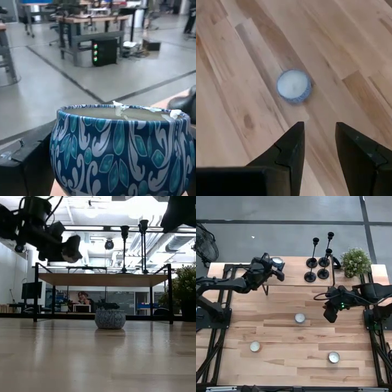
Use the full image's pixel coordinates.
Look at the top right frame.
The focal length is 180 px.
1. I'd like the distance from the camera to the candle at pixel <294, 85>.
The camera sees the candle at pixel <294, 85> at a depth of 12.7 in.
2. How far do I need to slide sideways to line up with the candle at pixel <294, 85>?
Centering the tool tip on the candle at pixel <294, 85> calls for a sideways translation of 1.2 in to the left.
